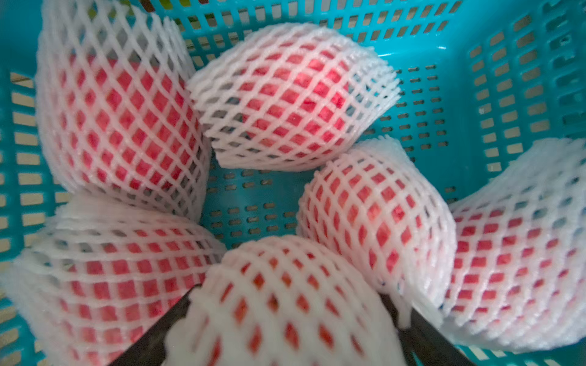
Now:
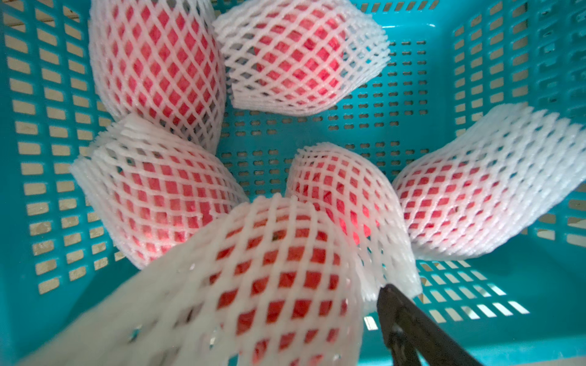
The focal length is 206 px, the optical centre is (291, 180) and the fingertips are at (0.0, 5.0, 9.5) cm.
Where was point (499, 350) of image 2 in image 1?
out of view
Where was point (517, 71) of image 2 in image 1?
[564, 94]
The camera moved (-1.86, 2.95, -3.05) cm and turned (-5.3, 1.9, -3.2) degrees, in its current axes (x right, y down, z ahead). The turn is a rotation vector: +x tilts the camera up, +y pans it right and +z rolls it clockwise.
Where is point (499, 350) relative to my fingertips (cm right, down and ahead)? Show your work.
In image 1: out of view, so can't triangulate
Estimated depth: about 11.0 cm
Right of the camera: about 11.2 cm
Down from the camera: about 8.5 cm
From the fingertips = (right, down, depth) - fingertips = (11.2, 8.5, 11.0) - (0.0, 5.0, 9.5) = (11.2, 3.5, 1.5) cm
If I closed now, would that point be between the fingertips? no
